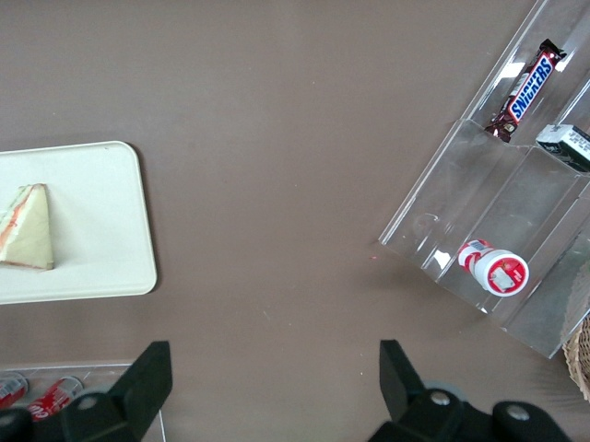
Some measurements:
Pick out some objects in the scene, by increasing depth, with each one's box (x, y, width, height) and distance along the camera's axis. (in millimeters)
1. white red plastic bottle: [457, 239, 72, 58], 392 mm
2. white rectangular tray: [0, 141, 157, 163], 619 mm

